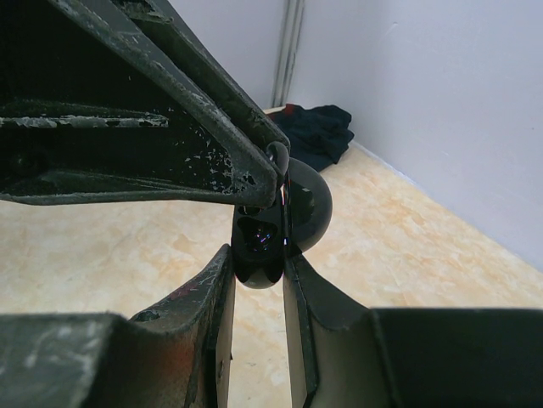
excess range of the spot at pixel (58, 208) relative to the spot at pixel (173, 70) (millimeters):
401
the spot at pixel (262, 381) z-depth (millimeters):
339
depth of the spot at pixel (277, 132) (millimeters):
108
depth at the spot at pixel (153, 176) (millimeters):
98
